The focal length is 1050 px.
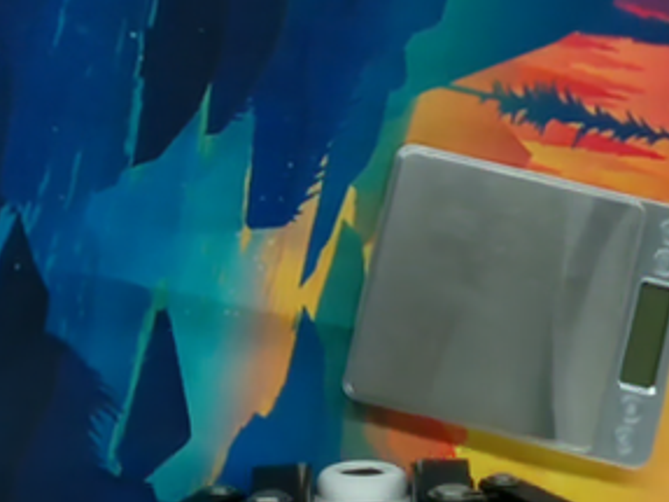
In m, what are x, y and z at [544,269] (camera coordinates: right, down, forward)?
(0.077, 0.007, 0.384)

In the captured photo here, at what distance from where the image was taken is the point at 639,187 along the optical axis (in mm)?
394

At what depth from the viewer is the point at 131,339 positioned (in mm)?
402

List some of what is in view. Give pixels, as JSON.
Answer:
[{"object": "handle", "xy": [357, 491]}]

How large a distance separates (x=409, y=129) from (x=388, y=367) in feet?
0.294

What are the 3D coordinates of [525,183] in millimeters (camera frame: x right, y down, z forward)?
(70, -25, 383)

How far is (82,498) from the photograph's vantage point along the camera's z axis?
40.4 centimetres

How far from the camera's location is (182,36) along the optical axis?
39.9cm

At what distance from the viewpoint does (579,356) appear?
1.266 ft

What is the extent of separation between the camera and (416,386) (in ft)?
1.281

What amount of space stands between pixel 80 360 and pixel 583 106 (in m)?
0.213

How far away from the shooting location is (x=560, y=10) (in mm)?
393

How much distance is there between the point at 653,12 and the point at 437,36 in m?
0.082

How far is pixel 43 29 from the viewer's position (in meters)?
0.402

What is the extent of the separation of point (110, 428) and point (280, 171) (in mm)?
116
